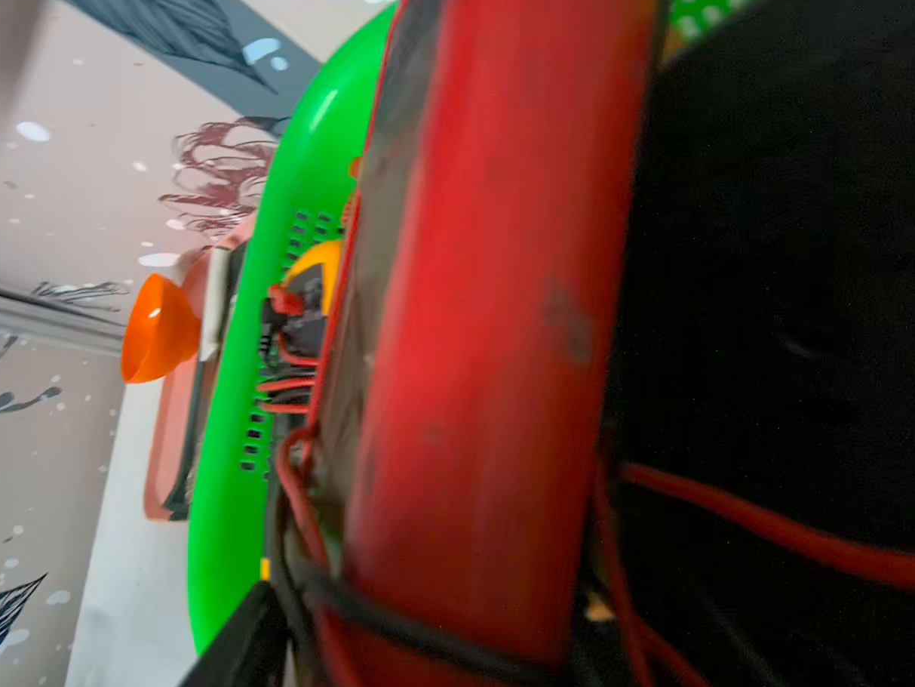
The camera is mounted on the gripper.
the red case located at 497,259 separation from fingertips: 6 cm
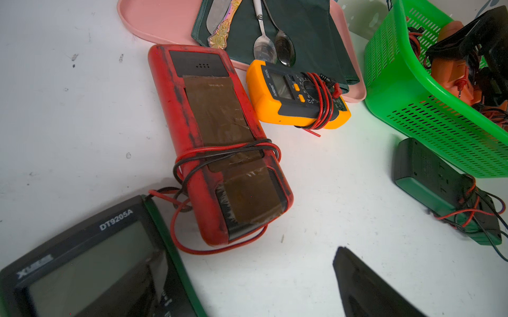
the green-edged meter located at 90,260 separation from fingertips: 11 cm
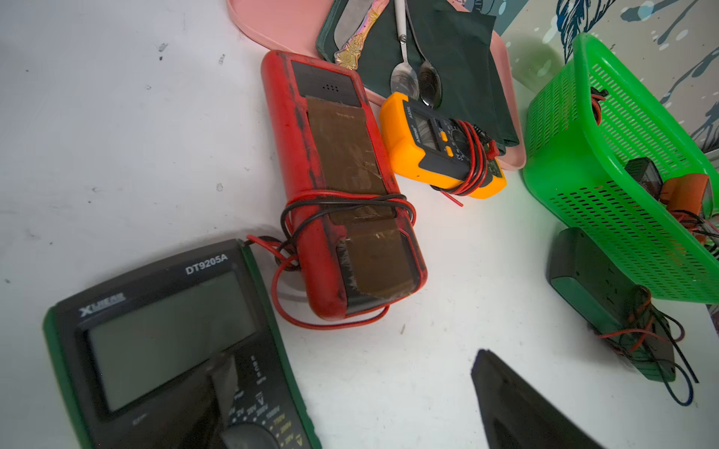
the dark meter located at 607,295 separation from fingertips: 34 cm
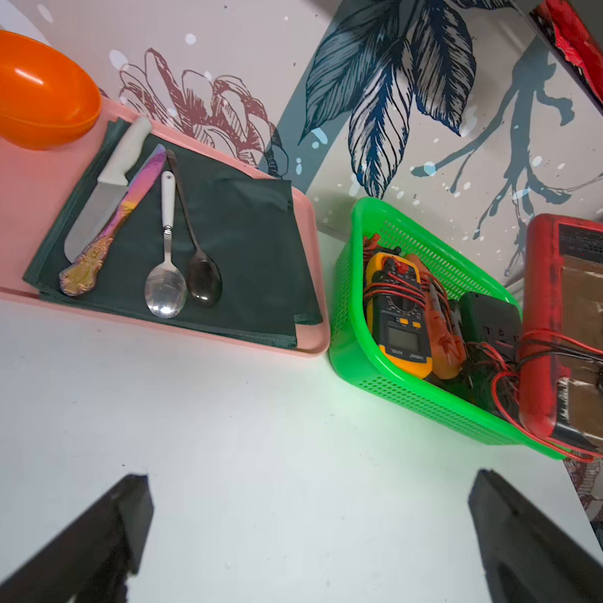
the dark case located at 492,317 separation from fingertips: 44 cm
